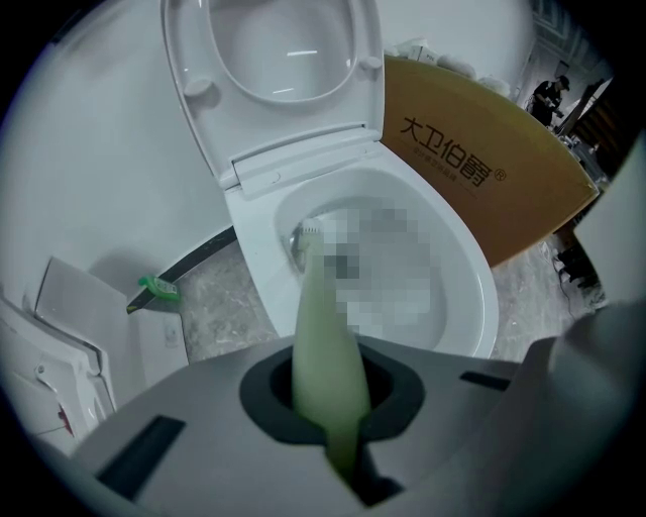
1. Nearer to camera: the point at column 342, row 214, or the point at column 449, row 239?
the point at column 449, row 239
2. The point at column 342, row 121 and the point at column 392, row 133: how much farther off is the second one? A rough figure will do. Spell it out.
one hundred ninety-five millimetres
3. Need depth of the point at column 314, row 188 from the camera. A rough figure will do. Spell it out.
two hundred sixty-seven millimetres
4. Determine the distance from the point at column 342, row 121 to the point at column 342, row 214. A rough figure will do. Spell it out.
two hundred eight millimetres
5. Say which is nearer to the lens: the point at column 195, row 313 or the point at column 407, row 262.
the point at column 407, row 262
